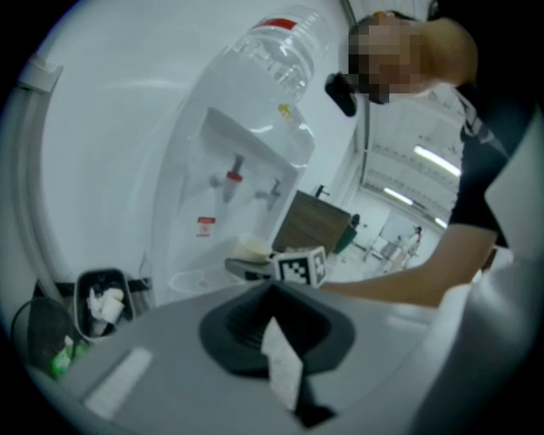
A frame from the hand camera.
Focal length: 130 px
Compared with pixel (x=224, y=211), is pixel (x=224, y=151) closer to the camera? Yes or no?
Yes
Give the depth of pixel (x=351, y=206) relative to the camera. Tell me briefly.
In this image, the depth of pixel (x=351, y=206) is roughly 465.3 centimeters.
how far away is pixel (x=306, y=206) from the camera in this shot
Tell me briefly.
The z-distance from the camera to pixel (x=306, y=206) is 99.8 centimeters.
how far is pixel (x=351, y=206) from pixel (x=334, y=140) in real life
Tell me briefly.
The Euclidean distance from pixel (x=334, y=140) to pixel (x=351, y=206) measures 431.9 centimeters.
